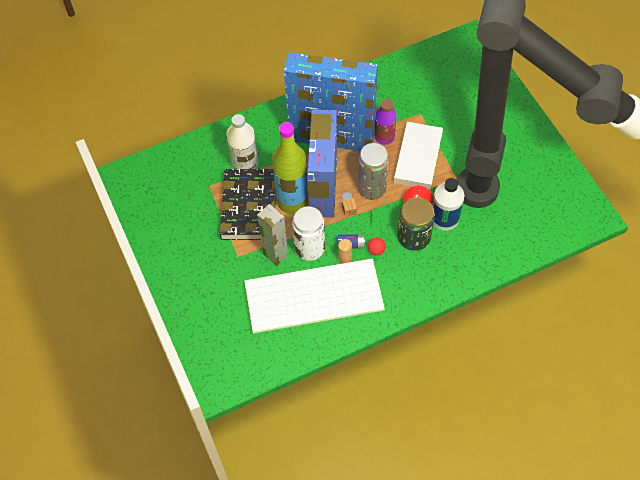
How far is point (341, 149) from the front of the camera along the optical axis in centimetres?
241.2

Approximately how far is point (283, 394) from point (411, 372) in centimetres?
41.6

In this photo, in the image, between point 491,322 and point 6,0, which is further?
point 6,0

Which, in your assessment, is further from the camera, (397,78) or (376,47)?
(376,47)

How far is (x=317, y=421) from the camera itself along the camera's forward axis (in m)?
3.036

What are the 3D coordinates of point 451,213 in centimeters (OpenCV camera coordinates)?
(30.2, -6.1, 222.8)

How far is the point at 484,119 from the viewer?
205.5 cm

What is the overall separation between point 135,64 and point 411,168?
68.61 inches

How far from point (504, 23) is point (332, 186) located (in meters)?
0.591

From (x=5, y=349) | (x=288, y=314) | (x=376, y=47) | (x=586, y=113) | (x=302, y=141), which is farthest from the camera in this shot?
(x=376, y=47)

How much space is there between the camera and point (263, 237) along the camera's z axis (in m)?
2.187

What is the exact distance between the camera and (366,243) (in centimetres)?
228.4

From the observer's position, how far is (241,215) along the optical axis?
7.537 ft

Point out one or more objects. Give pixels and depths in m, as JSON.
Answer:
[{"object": "jar", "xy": [415, 224], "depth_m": 2.167}]

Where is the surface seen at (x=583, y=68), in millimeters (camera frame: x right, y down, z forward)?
(499, -325, 1837)

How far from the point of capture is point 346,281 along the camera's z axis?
2.218 meters

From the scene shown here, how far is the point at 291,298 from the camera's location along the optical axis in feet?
7.218

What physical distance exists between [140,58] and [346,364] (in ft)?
4.880
